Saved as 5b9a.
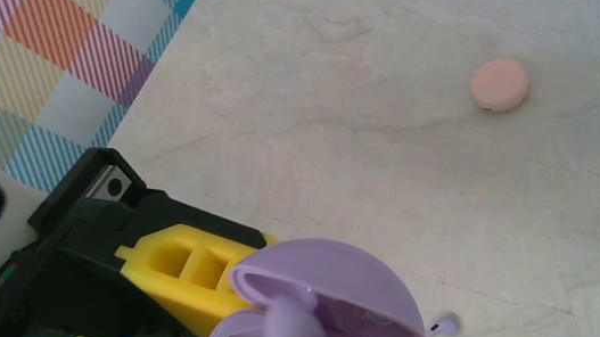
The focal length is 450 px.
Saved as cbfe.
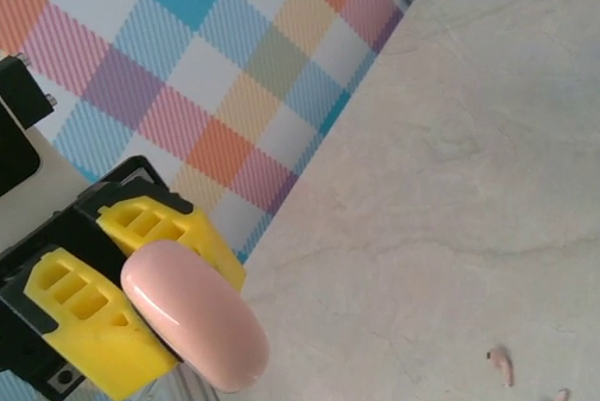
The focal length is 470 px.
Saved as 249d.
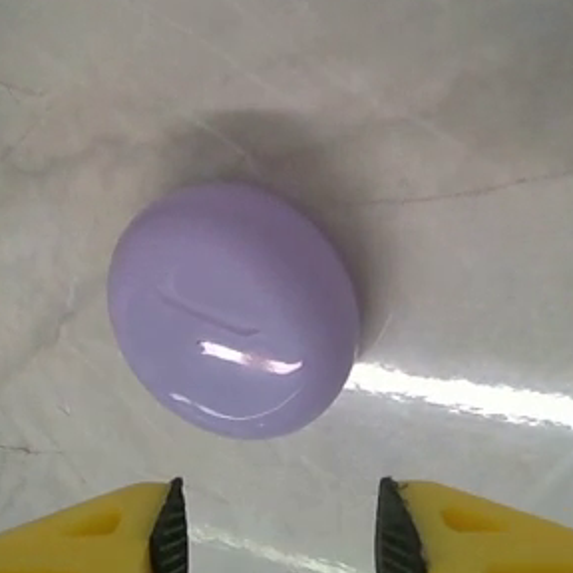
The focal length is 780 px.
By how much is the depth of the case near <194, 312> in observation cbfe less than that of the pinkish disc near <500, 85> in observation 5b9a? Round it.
28 cm.

